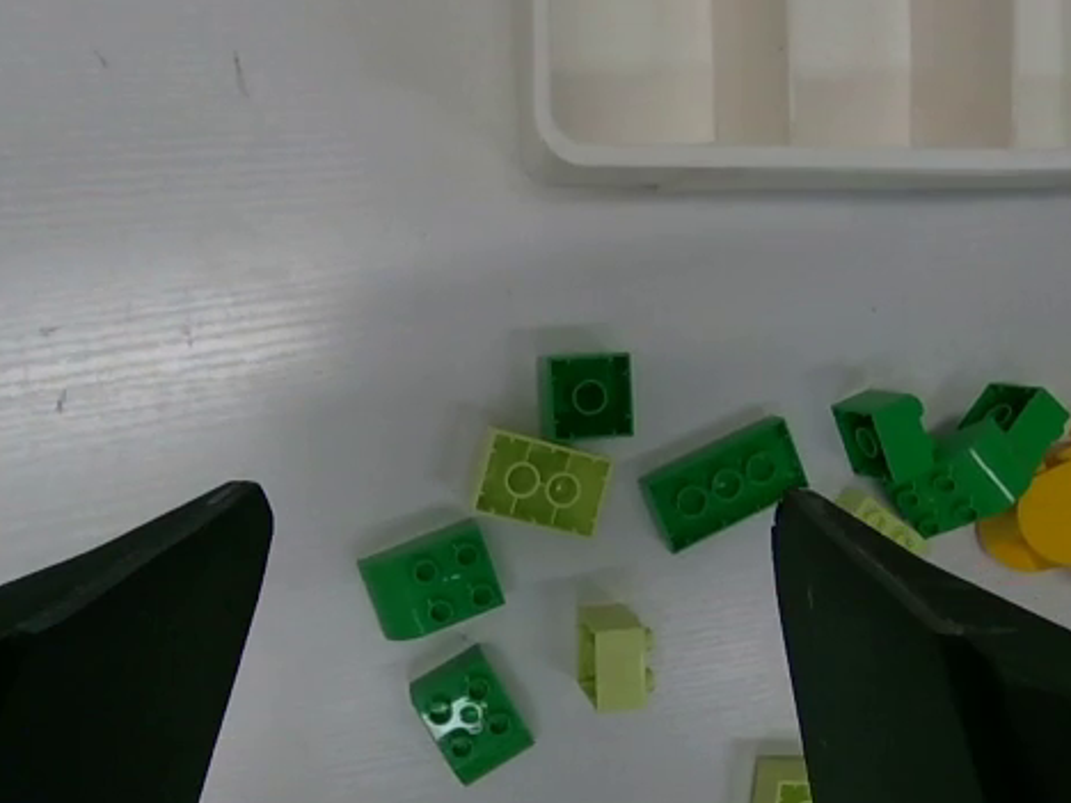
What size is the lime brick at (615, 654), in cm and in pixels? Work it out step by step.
Real size ≈ 4.0 cm
Edge pixels: (615, 605), (615, 712)
Apparent size = 712 - 605 = 107 px
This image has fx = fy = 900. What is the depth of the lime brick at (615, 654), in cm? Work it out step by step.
Distance = focal length * real size / apparent size = 900 * 4.0 / 107 = 33.6 cm
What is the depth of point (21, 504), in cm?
31.5
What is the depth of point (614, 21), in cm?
34.3
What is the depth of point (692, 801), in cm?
37.7
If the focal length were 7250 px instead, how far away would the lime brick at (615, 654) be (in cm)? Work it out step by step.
Distance = focal length * real size / apparent size = 7250 * 4.0 / 107 = 271.0 cm
